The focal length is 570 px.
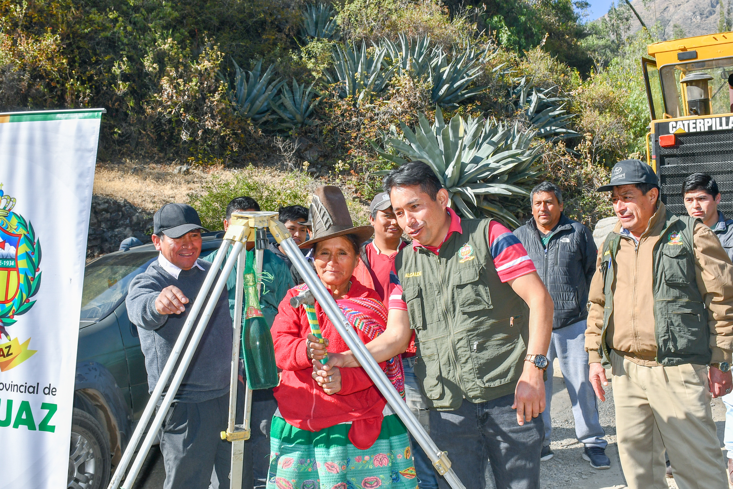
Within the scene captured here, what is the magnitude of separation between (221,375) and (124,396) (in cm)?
112

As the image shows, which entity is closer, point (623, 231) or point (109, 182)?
point (623, 231)

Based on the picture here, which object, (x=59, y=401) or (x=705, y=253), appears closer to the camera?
(x=59, y=401)

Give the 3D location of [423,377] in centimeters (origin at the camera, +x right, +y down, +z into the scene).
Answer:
(26, 61, 259)

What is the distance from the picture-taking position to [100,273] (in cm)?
417

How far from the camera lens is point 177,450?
2.75 metres

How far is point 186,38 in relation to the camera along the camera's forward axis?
43.1 feet

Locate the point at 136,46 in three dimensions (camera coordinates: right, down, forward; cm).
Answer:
(-499, -430, 1231)

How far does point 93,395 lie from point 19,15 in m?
10.4

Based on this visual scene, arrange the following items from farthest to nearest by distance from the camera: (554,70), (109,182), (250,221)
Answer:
(554,70) > (109,182) > (250,221)

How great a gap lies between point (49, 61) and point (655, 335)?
1187 cm

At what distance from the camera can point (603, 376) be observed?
316 cm

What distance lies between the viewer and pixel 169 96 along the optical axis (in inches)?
461

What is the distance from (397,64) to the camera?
11.8 meters

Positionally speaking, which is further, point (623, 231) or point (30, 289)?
point (623, 231)

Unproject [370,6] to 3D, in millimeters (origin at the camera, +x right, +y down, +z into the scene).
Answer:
(92, -6233, 14820)

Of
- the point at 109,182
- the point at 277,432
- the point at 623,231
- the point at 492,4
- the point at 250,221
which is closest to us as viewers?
the point at 250,221

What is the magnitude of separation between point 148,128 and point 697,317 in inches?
451

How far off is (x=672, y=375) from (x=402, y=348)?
144 centimetres

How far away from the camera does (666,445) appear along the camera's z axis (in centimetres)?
292

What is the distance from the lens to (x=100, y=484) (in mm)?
3439

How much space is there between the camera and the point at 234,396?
2.21 m

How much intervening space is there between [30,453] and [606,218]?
9.41 m
